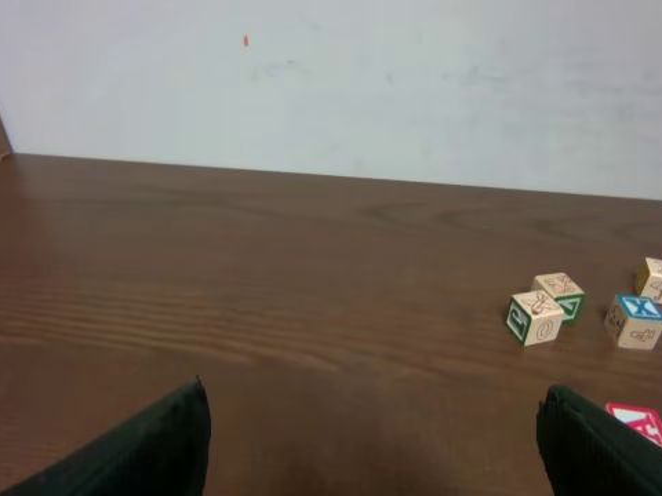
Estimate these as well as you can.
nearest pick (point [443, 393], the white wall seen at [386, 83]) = point [443, 393]
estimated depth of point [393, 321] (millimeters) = 363
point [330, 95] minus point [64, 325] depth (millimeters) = 203
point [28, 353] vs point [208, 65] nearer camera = point [28, 353]
